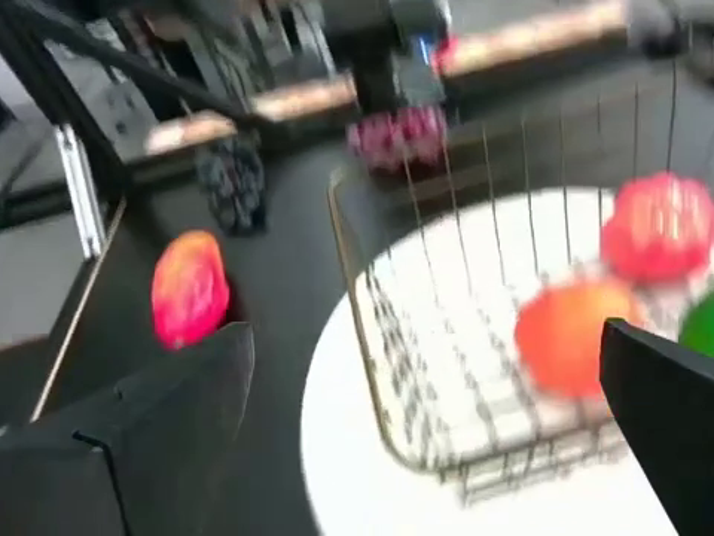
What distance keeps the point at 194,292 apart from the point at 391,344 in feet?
0.540

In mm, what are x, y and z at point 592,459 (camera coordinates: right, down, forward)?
(133, 108, 264)

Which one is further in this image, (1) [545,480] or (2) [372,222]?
(2) [372,222]

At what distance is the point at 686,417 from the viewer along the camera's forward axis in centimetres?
7.6

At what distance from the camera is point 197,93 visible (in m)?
0.564

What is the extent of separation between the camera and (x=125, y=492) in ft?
0.215

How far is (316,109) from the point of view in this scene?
25.68 inches

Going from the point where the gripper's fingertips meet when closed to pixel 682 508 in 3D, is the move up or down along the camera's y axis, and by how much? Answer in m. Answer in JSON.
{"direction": "down", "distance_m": 0.023}

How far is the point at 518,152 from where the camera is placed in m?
0.505

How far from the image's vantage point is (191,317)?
392mm

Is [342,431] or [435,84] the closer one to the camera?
[342,431]

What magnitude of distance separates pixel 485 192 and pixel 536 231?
0.262ft

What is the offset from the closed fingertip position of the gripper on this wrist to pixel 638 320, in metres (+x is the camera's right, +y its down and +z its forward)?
(0.136, 0.011, 0.145)

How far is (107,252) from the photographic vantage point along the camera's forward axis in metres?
0.553

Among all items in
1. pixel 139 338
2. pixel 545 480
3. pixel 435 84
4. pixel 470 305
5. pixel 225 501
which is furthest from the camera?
pixel 435 84

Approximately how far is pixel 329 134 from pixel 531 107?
0.817ft

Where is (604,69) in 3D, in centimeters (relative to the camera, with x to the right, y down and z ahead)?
(31.0, -24.9, 58.2)

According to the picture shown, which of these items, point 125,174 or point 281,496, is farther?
point 125,174

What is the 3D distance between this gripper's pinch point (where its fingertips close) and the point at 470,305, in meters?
0.275

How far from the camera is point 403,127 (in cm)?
51.4

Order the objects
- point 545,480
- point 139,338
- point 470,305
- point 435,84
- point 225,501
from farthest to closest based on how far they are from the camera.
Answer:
1. point 435,84
2. point 139,338
3. point 470,305
4. point 225,501
5. point 545,480

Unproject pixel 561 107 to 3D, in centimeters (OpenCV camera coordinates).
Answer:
(23.6, -18.5, 54.2)

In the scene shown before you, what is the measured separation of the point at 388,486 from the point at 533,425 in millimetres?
95

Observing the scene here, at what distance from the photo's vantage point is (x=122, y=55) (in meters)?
0.541

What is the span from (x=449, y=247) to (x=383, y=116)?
232 mm

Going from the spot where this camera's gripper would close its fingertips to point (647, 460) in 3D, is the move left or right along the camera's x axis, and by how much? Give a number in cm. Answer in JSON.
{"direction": "right", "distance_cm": 3.6}

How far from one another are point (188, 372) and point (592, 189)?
443 mm
